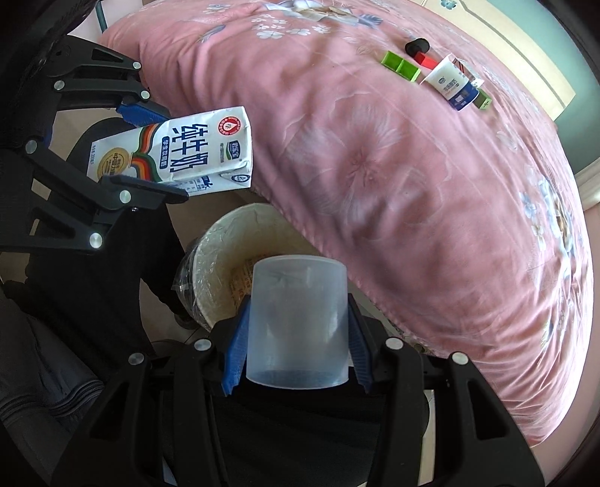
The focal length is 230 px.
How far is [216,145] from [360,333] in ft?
0.416

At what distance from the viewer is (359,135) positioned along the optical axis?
17.9 centimetres

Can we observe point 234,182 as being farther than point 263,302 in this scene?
Yes

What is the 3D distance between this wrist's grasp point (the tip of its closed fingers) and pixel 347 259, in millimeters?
150

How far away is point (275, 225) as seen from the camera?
46.4 cm

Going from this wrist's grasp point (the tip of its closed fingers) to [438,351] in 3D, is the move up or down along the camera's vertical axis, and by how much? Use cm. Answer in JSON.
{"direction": "down", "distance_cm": 10.3}

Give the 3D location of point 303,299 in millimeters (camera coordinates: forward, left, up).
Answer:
(94, -2, -22)

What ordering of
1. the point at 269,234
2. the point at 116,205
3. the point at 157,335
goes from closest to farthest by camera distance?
1. the point at 116,205
2. the point at 269,234
3. the point at 157,335

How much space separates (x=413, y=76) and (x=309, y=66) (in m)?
0.121

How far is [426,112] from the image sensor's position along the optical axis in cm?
17.4

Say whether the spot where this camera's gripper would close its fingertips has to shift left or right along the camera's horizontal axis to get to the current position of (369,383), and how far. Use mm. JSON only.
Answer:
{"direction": "right", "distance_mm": 23}

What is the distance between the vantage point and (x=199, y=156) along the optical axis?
12.1 centimetres

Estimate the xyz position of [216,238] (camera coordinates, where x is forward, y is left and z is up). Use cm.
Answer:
(39.7, 14.6, 1.3)

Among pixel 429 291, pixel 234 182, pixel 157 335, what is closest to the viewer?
pixel 234 182

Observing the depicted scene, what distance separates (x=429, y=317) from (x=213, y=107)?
341 millimetres

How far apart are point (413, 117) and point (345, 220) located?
12.5 cm

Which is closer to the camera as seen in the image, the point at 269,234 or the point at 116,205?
the point at 116,205

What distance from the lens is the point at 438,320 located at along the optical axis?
210mm

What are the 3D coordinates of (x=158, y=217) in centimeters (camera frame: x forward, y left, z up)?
(30.5, 21.2, 4.3)

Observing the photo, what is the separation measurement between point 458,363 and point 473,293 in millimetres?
162

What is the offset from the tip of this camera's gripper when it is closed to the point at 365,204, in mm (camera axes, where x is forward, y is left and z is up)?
(70, -61, 73)

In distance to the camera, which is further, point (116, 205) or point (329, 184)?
point (329, 184)

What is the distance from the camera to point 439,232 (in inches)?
6.80

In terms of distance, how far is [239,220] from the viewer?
0.417 metres

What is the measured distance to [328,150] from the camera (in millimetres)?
193

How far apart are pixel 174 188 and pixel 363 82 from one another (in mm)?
190

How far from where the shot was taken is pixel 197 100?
0.729ft
